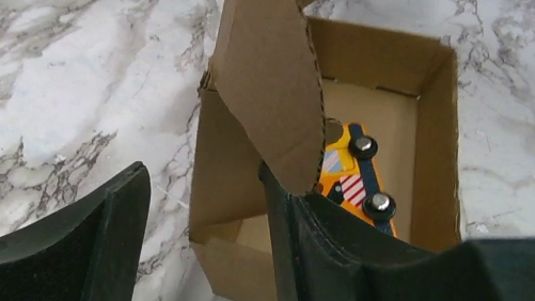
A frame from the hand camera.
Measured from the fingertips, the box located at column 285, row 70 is 0.073 m away.
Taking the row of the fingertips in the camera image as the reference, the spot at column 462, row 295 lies below it.
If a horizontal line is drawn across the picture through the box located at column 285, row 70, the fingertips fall below it.
